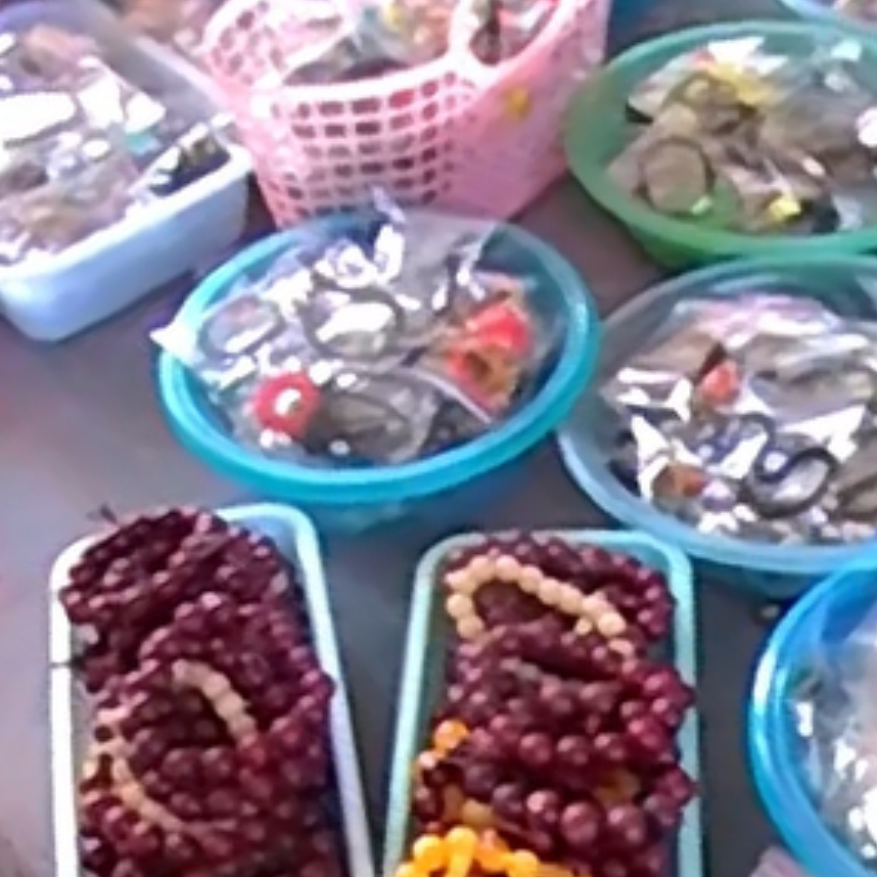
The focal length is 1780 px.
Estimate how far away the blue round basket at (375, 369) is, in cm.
93.9
